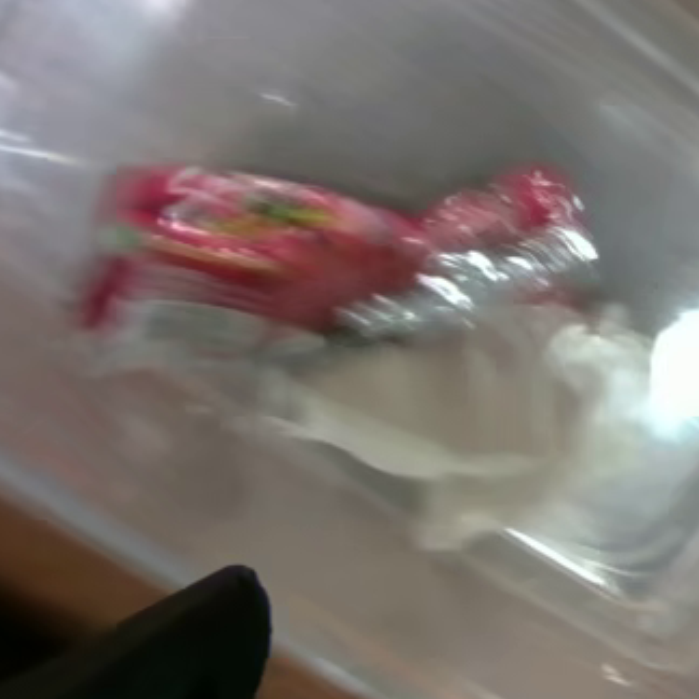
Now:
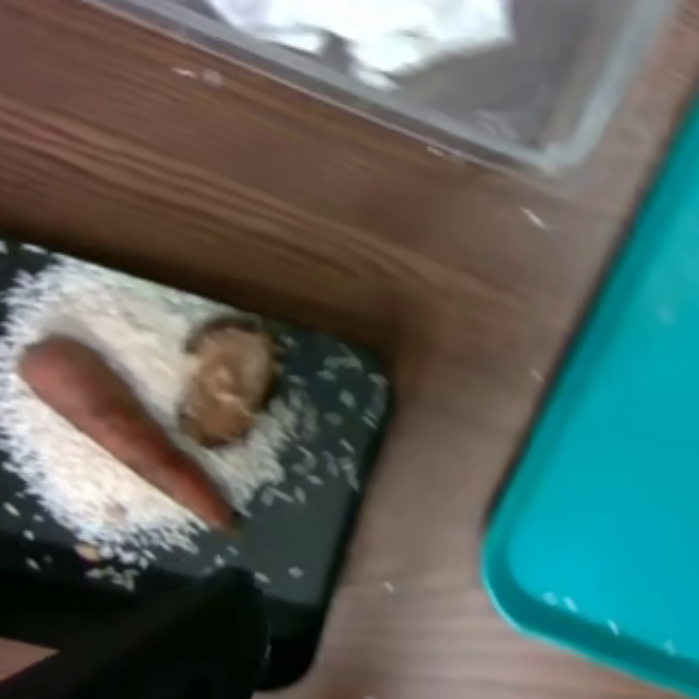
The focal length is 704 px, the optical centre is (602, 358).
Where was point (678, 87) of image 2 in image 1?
out of view
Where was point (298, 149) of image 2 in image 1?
[326, 529]
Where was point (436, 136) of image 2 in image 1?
[510, 548]
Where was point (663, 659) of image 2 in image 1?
out of view
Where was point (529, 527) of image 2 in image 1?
out of view
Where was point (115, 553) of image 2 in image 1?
out of view
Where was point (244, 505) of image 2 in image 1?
out of view
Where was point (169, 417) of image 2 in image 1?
out of view
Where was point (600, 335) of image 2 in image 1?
out of view
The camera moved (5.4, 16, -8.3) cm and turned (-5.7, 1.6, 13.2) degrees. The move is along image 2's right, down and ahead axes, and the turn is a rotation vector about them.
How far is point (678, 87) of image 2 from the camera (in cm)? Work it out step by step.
In image 1: out of view, so can't triangulate
Depth ≈ 35.6 cm
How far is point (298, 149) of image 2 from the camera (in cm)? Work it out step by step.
In image 1: (326, 529)
Lens distortion: small
Corrected for the turn = (326, 529) rotated by (5.7, -1.6, -13.2) degrees = (348, 518)
Shift in y = 518 - 149 = 369 px
Pixels from centre = 518 - 358 = 160 px
Depth = (focal length · move down - pixels from centre · move ahead) / shift = (704 · 16 - 160 · (-8.3)) / 369 = (11264 - (-1328)) / 369 = 12592 / 369 = 34.1 cm
